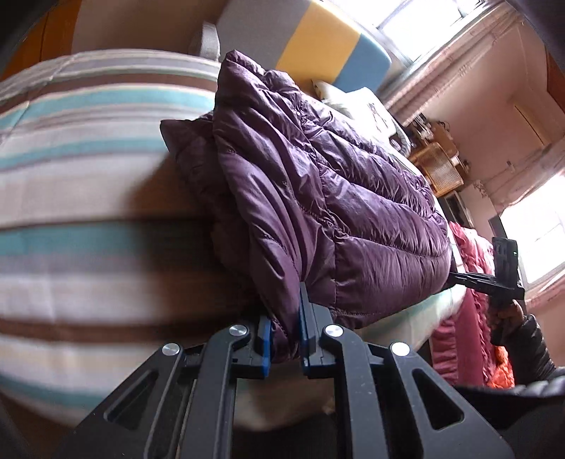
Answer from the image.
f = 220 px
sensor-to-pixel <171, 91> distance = 0.22 m
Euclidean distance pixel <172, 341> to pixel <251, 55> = 1.05 m
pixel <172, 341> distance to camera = 0.12 m
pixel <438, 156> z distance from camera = 1.41 m
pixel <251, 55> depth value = 0.71 m
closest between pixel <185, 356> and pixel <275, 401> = pixel <185, 356>
